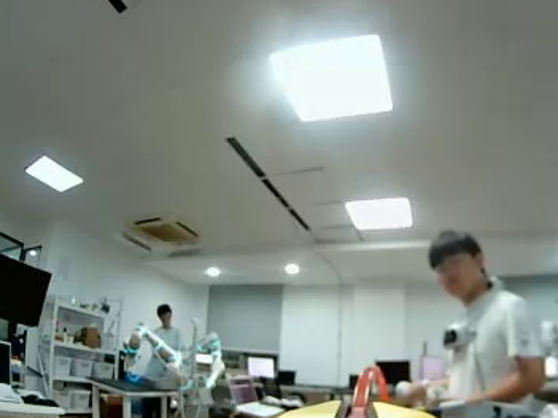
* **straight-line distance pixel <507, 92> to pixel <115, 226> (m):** 4.5
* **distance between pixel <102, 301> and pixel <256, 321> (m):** 2.5
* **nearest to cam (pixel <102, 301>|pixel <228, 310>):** pixel <102, 301>
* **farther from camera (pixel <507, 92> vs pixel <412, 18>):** pixel <507, 92>
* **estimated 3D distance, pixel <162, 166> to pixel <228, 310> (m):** 3.5
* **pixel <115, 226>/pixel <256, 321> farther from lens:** pixel <256, 321>
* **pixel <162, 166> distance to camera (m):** 2.9
